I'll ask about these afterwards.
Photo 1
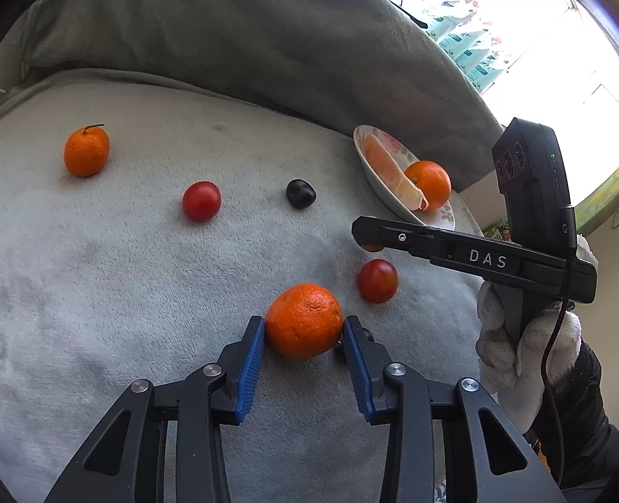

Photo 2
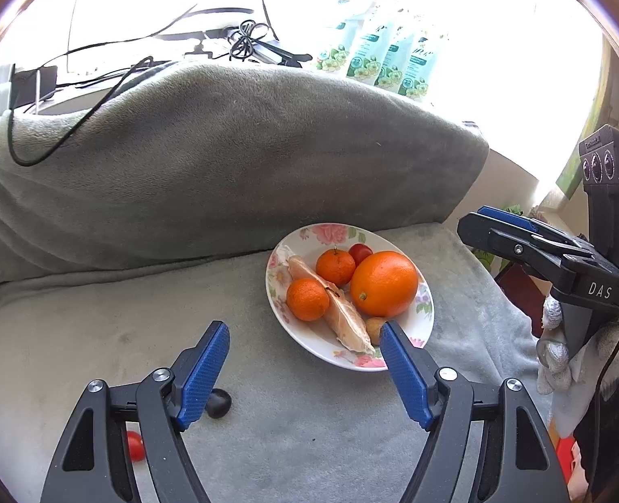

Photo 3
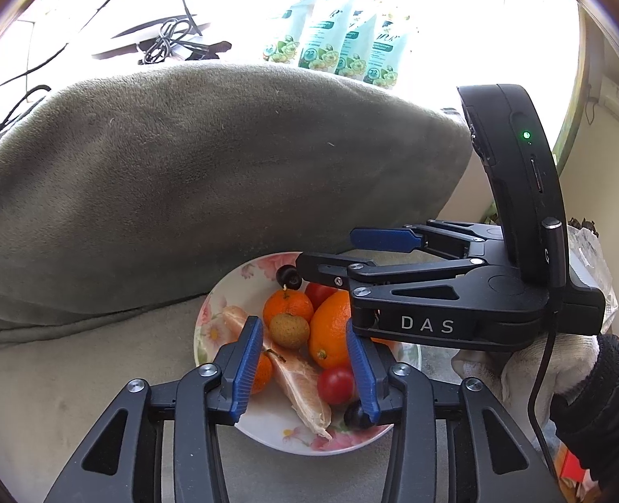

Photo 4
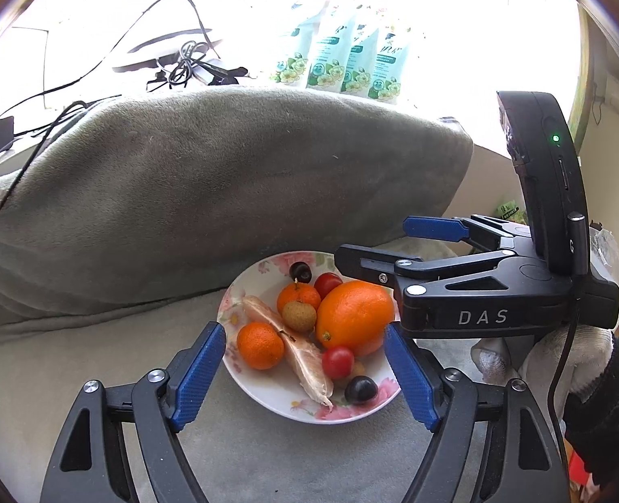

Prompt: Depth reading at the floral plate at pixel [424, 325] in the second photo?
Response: 226 mm

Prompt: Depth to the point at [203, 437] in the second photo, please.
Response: 136 mm

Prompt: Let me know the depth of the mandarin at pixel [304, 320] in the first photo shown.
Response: 106 mm

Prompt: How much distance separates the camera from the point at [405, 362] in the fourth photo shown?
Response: 85 mm

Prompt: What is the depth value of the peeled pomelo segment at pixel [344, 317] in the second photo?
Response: 198 mm

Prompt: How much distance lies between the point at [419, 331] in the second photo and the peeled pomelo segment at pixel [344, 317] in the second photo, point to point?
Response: 87 mm

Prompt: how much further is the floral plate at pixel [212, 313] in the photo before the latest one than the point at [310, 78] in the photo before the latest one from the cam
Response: 31 mm

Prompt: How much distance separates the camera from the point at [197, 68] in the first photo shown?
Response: 194 mm

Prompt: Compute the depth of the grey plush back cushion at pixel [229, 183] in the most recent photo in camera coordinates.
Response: 179 mm

